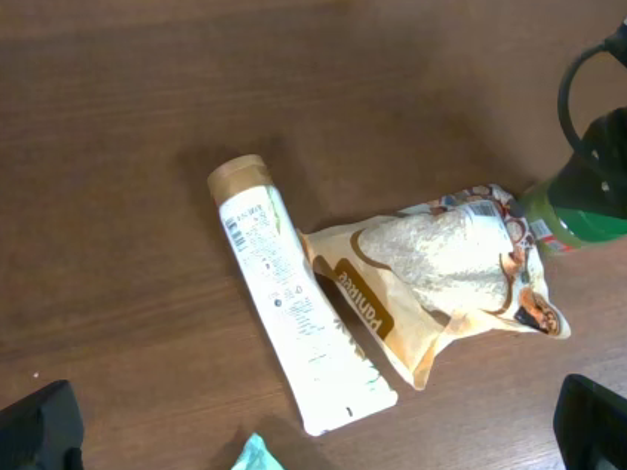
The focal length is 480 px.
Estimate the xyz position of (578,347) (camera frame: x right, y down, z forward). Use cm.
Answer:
(23.2, 9.8, 41.4)

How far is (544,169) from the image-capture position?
451mm

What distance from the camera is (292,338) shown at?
343 mm

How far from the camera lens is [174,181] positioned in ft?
1.321

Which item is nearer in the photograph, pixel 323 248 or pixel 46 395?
pixel 46 395

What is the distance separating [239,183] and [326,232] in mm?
86

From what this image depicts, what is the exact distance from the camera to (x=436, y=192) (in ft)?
1.415

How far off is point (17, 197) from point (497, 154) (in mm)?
415

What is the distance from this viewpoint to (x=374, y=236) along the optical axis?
15.34 inches

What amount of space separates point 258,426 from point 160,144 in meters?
0.242

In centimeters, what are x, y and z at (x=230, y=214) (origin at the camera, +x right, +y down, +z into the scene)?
(-6.2, -1.5, 36.0)

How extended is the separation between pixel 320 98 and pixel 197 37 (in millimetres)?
124

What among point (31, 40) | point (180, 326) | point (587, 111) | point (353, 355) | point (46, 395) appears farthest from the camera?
point (587, 111)

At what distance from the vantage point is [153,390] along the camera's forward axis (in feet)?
1.188

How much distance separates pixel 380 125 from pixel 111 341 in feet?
0.951

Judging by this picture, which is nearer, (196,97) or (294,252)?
(294,252)

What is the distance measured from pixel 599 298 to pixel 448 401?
172mm

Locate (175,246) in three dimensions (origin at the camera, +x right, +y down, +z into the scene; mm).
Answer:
(-111, 10, 390)

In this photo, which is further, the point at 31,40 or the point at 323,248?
the point at 31,40

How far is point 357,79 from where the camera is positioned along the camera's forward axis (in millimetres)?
447

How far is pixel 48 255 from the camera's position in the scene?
1.233 ft

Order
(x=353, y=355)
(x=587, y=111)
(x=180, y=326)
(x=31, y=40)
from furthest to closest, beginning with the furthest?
(x=587, y=111), (x=31, y=40), (x=180, y=326), (x=353, y=355)

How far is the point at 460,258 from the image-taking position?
387mm
